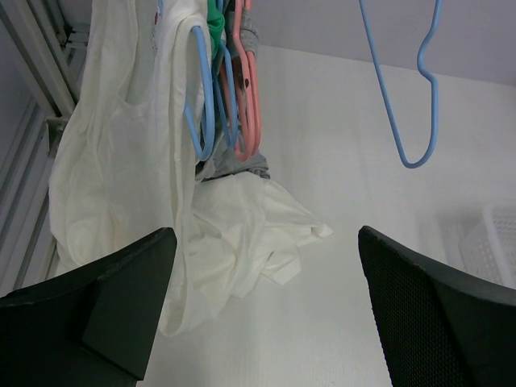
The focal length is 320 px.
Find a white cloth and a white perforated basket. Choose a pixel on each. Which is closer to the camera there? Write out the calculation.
White cloth: pixel (122, 179), depth ~ 34.2 cm
White perforated basket: pixel (488, 249), depth ~ 46.1 cm
Comparison: 34.2 < 46.1
Answer: white cloth
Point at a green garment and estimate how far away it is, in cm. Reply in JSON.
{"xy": [215, 18], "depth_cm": 17.7}
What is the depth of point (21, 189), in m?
0.44
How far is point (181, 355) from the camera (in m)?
0.39
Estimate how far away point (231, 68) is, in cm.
18.6
